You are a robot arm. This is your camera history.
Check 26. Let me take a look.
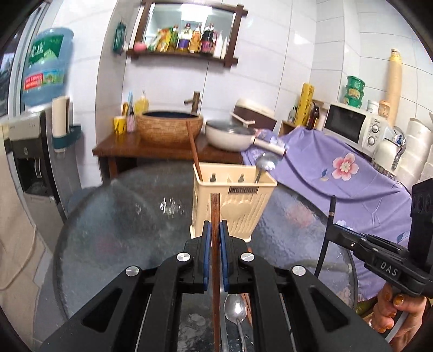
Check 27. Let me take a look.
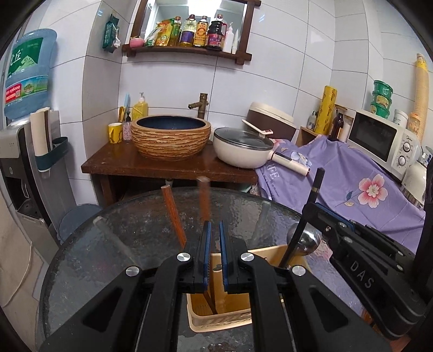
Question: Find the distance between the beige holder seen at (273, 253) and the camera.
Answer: The camera is 18.9 cm from the beige holder seen at (273, 253).

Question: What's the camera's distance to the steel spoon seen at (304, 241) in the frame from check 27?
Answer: It's about 16.9 cm away.

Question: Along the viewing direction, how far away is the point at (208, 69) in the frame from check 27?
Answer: Somewhere near 82.6 cm.

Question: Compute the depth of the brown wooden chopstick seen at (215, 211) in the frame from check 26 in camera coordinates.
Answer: It's about 13.0 cm away.

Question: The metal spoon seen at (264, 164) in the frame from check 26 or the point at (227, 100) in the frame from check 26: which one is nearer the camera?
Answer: The metal spoon seen at (264, 164) in the frame from check 26 is closer to the camera.

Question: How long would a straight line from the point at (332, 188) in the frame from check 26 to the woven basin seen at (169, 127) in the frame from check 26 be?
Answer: They're about 85.3 cm apart.

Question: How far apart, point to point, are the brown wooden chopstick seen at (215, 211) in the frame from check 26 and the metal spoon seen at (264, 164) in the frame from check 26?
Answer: My estimate is 22.3 cm.

